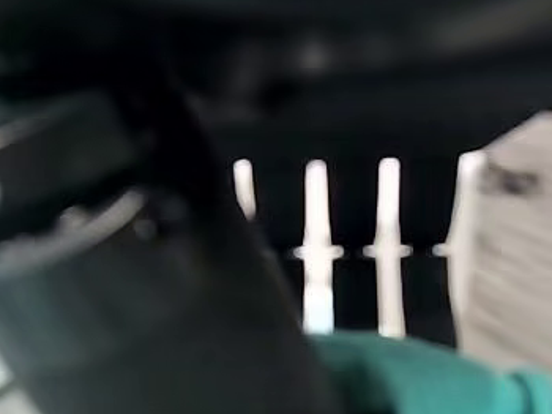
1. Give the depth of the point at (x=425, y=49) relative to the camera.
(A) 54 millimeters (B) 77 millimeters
(A) 54 millimeters
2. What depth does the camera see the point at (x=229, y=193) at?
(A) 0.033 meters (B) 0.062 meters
(B) 0.062 meters
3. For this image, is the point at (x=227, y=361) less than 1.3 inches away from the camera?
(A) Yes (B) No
(B) No
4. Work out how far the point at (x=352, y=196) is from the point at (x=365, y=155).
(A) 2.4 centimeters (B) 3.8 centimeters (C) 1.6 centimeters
(B) 3.8 centimeters
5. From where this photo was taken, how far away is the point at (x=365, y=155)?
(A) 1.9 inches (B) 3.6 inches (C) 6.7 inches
(B) 3.6 inches
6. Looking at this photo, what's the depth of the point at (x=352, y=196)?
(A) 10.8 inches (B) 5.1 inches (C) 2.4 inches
(B) 5.1 inches
